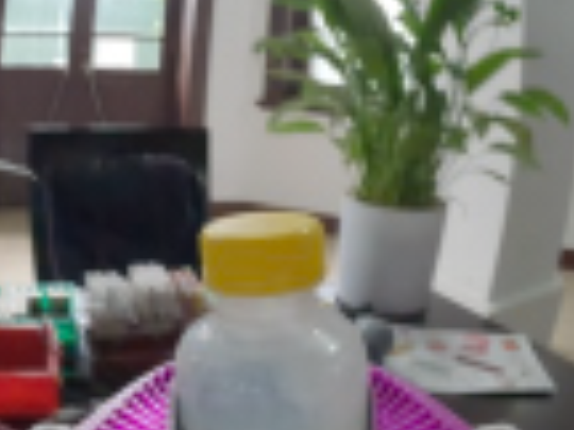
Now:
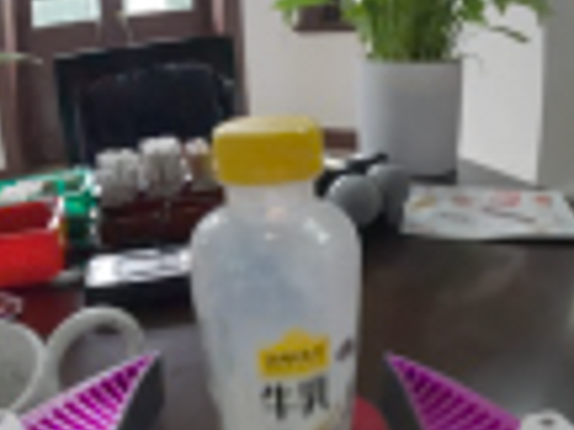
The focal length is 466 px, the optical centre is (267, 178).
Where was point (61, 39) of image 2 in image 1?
[26, 86]
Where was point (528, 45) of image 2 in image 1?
[497, 160]
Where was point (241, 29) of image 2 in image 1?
[205, 98]
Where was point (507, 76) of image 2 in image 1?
[472, 188]
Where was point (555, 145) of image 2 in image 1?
[512, 256]
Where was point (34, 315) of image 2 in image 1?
out of view
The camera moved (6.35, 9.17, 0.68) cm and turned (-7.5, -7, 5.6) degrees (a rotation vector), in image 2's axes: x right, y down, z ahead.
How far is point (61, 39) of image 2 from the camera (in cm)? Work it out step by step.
Match in image 1: (26, 86)
Lens distortion: too large to triangulate
Depth by eye ≈ 319.3 cm
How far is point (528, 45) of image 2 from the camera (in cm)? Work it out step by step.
Match in image 1: (497, 160)
Lens distortion: too large to triangulate
Depth by eye ≈ 108.5 cm
